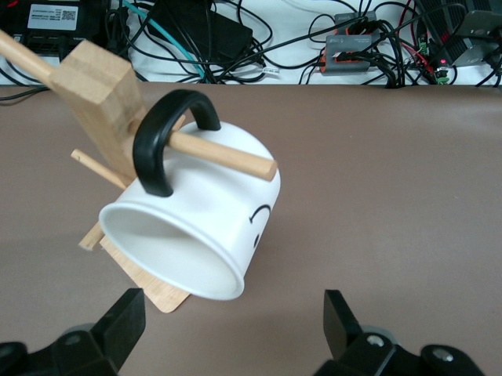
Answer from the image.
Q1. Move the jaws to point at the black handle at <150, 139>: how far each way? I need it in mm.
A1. left by 37, up by 88

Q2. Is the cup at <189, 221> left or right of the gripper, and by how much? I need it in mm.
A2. left by 22

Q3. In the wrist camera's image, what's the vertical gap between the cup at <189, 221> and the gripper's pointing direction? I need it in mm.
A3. up by 48

